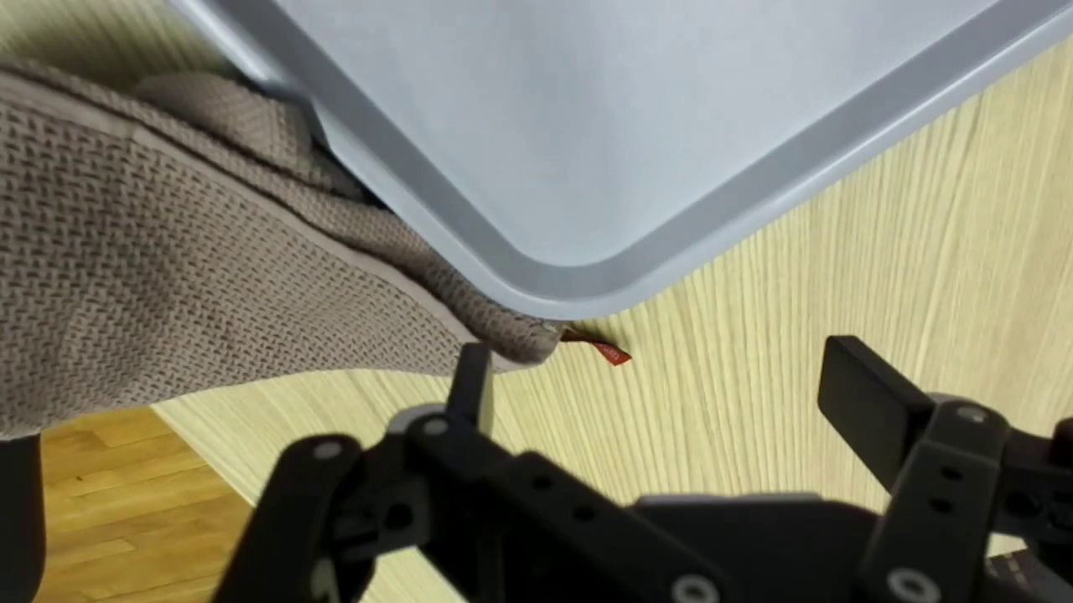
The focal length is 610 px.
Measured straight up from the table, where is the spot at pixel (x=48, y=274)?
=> 52 mm.
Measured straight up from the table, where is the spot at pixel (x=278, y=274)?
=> 20 mm.
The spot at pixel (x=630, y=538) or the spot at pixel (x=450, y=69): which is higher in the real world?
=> The spot at pixel (x=630, y=538).
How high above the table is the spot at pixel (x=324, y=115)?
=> 18 mm.
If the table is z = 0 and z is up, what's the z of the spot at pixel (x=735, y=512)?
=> 183 mm.
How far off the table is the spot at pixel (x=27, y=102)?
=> 44 mm.
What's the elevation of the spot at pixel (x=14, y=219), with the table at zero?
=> 54 mm.
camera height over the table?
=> 234 mm.
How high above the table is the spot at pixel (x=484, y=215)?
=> 0 mm.
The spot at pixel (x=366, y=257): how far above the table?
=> 29 mm.
